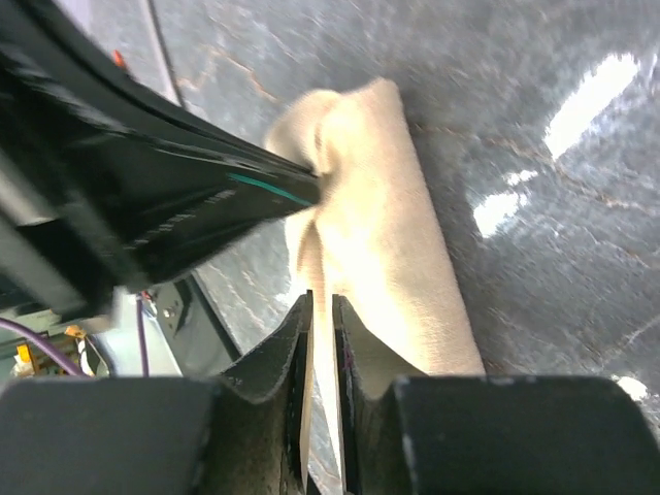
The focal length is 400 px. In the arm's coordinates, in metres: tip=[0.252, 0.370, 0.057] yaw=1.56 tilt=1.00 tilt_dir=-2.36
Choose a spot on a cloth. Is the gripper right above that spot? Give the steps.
Cloth: at (367, 246)
Where the gripper would land: (369, 289)
Error right in the picture ≈ -0.001 m
Error up in the picture ≈ 0.018 m
Picture right, in the arm's axes = (cos(yaw), sin(yaw)) = (cos(1.56), sin(1.56)) = (0.011, 1.000)
Picture up, in the arm's axes = (-sin(yaw), cos(yaw)) = (-1.000, 0.011)
Move = error right × picture right + error up × picture up = -0.001 × (0.011, 1.000) + 0.018 × (-1.000, 0.011) = (-0.018, -0.001) m
New position = tip + move = (0.252, 0.370) + (-0.018, -0.001) = (0.234, 0.369) m
Distance to move = √((-0.018)² + (-0.001)²) = 0.018 m
Lined up (within 0.02 m)? 0.018 < 0.02, so yes
